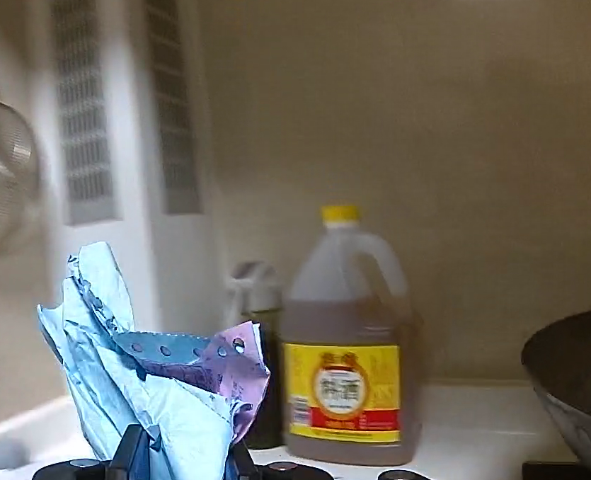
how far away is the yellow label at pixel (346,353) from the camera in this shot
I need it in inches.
The distance between the lens and the yellow label at pixel (346,353) is 19.3 inches.

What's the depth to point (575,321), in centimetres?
From where the picture was taken, point (575,321) is about 37.3 centimetres away.

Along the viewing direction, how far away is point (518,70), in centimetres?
From where the picture was taken, point (518,70) is about 52.6 centimetres away.

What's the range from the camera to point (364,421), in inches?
The camera sees point (364,421) at a depth of 19.2 inches.

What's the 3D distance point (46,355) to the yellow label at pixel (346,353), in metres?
A straight line from point (46,355) to the yellow label at pixel (346,353) would be 0.347 metres long.

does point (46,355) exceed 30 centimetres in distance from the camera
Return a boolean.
true

